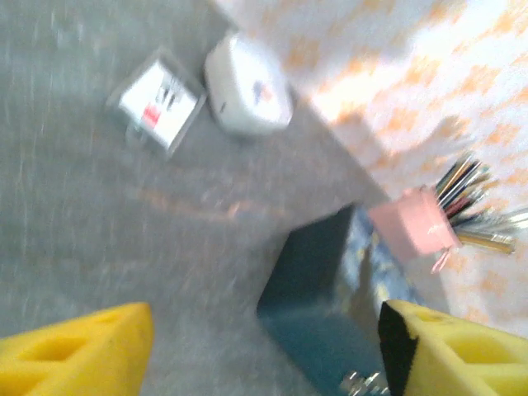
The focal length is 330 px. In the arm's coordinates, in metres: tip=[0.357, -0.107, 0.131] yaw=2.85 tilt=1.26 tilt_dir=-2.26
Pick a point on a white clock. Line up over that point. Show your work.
White clock: pixel (247, 82)
Going straight down, the gripper lands at: (83, 363)
Gap right in the picture: about 0.061 m
Gap up in the picture: about 0.250 m
Picture right, in the arm's axes = (cos(yaw), sin(yaw)) = (cos(2.85), sin(2.85)) = (-0.958, 0.287)
Picture up, in the arm's axes = (-sin(yaw), cos(yaw)) = (-0.287, -0.958)
Move = gap right * picture right + gap up * picture up = 0.061 * (-0.958, 0.287) + 0.250 * (-0.287, -0.958) = (-0.130, -0.222) m
Target = tip + move = (0.357, -0.107) + (-0.130, -0.222) = (0.227, -0.329) m
Distance to move = sqrt((-0.130)^2 + (-0.222)^2) = 0.257 m
Lined up before the move (within 0.02 m)? 0.257 >= 0.02, so no
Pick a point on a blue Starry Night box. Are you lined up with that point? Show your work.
Blue Starry Night box: pixel (331, 305)
Going straight down, the gripper lands at: (83, 363)
Gap right in the picture: about 0.118 m
Gap up in the picture: about 0.041 m
Picture right, in the arm's axes = (cos(yaw), sin(yaw)) = (cos(2.85), sin(2.85)) = (-0.958, 0.287)
Picture up, in the arm's axes = (-sin(yaw), cos(yaw)) = (-0.287, -0.958)
Move = gap right * picture right + gap up * picture up = 0.118 * (-0.958, 0.287) + 0.041 * (-0.287, -0.958) = (-0.125, -0.005) m
Target = tip + move = (0.357, -0.107) + (-0.125, -0.005) = (0.232, -0.112) m
Distance to move = sqrt((-0.125)^2 + (-0.005)^2) = 0.125 m
Lined up (within 0.02 m)? 0.125 >= 0.02, so no
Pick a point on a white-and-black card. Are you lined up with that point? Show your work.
White-and-black card: pixel (156, 104)
Going straight down, the gripper lands at: (83, 363)
Gap right in the picture: about -0.007 m, after correcting for the viewing angle (in raw pixels, the point is right of the landing spot)
Gap up in the picture: about 0.175 m
Picture right, in the arm's axes = (cos(yaw), sin(yaw)) = (cos(2.85), sin(2.85)) = (-0.958, 0.287)
Picture up, in the arm's axes = (-sin(yaw), cos(yaw)) = (-0.287, -0.958)
Move = gap right * picture right + gap up * picture up = -0.007 * (-0.958, 0.287) + 0.175 * (-0.287, -0.958) = (-0.044, -0.170) m
Target = tip + move = (0.357, -0.107) + (-0.044, -0.170) = (0.313, -0.277) m
Distance to move = sqrt((-0.044)^2 + (-0.170)^2) = 0.176 m
Lined up (within 0.02 m)? 0.176 >= 0.02, so no
